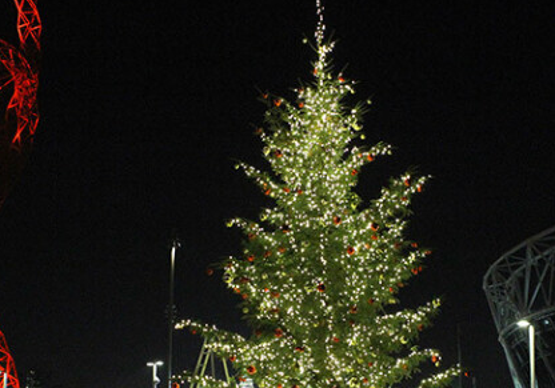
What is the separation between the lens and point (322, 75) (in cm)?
2009

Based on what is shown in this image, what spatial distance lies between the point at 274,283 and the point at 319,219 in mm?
1346

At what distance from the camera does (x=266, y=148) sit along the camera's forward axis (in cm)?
1971

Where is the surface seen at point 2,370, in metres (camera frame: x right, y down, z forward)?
(-15.60, 9.97, 60.59)

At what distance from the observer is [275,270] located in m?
18.5

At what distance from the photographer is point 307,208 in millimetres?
18647

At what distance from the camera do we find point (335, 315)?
18.1 metres

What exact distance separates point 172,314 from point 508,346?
28527mm

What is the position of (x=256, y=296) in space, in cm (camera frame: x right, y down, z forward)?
(-35, 175, 1831)

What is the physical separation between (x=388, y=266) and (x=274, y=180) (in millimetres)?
3161

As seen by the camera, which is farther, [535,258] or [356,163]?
[535,258]

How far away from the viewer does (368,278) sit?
18.3 meters

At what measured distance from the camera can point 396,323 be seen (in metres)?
18.7

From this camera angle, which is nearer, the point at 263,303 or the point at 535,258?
the point at 263,303

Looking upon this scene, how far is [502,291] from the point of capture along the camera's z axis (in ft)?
233

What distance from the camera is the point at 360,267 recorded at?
18217mm

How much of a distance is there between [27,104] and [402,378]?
4134 centimetres

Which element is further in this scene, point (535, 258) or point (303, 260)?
point (535, 258)

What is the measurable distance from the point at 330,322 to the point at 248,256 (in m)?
1.90

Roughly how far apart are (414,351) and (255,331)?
2827 millimetres

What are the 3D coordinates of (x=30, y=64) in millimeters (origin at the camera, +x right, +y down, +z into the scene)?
(-13109, -6854, 57020)
